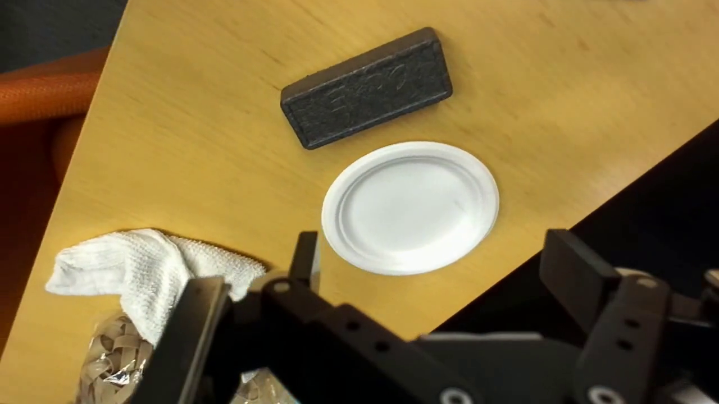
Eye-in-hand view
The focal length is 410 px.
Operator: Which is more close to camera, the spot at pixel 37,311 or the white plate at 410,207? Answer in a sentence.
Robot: The white plate at 410,207 is closer.
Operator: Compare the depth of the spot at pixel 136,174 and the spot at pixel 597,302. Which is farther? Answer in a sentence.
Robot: The spot at pixel 136,174 is the farther one.
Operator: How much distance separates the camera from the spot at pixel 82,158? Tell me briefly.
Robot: Roughly 36.5 centimetres from the viewpoint.
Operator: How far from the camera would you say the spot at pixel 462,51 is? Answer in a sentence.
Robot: Its depth is about 31.9 centimetres.
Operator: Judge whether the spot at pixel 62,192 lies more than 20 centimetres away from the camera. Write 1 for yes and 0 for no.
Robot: 1
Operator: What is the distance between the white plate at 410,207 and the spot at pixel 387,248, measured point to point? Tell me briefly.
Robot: Around 6.1 centimetres, point to point.
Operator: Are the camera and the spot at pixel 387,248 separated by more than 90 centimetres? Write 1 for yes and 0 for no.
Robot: 0
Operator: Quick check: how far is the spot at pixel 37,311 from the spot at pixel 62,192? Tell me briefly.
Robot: Roughly 21.0 centimetres.
